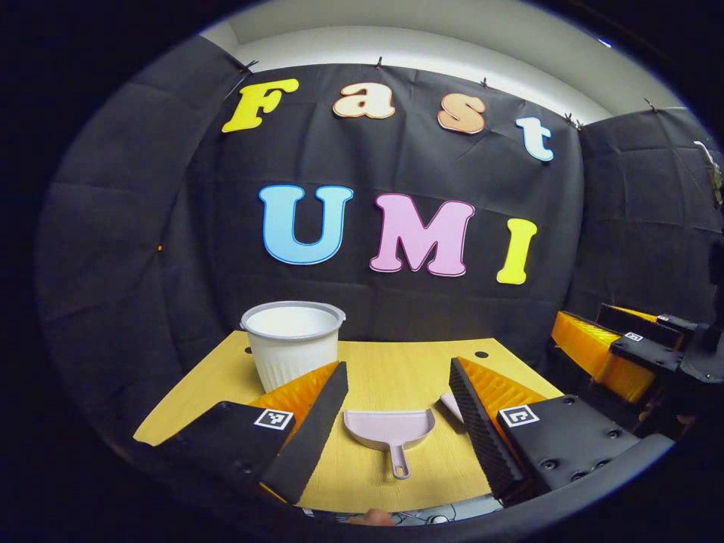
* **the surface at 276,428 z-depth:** 0.066 m
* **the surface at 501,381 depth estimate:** 0.096 m
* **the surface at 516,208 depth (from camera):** 0.669 m
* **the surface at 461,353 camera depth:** 0.663 m
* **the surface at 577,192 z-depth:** 0.641 m
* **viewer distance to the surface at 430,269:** 0.692 m
